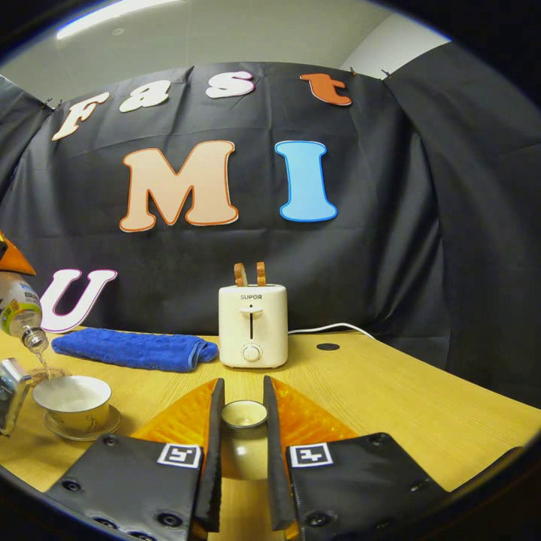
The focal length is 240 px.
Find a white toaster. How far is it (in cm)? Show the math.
Location: (251, 303)
Opposite edges: (219, 326), (286, 326)
Size in pixels = 286 - 219 = 67 px
Actual size ≈ 13.0 cm
Distance = focal length * actual size / size in pixels = 240 * 13.0 / 67 = 46.6 cm
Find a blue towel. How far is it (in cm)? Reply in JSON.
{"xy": [154, 352], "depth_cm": 45.7}
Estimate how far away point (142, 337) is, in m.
0.533
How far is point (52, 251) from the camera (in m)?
0.788
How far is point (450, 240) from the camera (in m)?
0.532
